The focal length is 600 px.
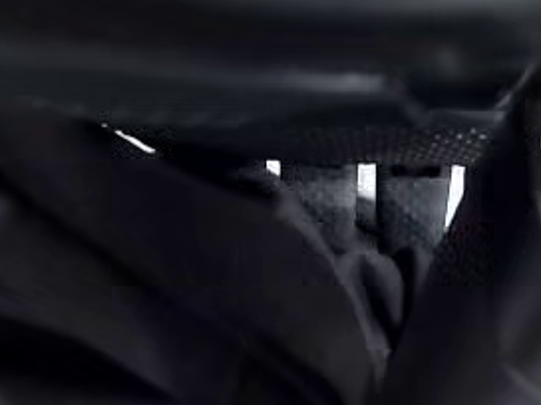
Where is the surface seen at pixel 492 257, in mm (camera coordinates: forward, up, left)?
(63, -6, -24)

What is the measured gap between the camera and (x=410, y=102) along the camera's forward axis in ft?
0.223

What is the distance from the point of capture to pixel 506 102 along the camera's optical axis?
0.223ft

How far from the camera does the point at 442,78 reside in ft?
0.208

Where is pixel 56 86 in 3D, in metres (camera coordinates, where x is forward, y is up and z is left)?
(0.069, 0.011, 0.021)

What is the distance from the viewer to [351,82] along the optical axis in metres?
0.065

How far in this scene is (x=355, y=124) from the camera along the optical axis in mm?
74

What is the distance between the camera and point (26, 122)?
85mm

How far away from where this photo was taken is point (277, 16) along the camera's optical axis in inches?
2.35

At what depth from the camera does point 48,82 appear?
69 millimetres

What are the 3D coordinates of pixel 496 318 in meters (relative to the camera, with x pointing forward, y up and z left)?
(0.061, -0.012, -0.024)

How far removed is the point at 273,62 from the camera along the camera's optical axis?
0.063 meters

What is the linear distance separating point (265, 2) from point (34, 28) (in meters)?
0.021

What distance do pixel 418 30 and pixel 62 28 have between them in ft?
0.108
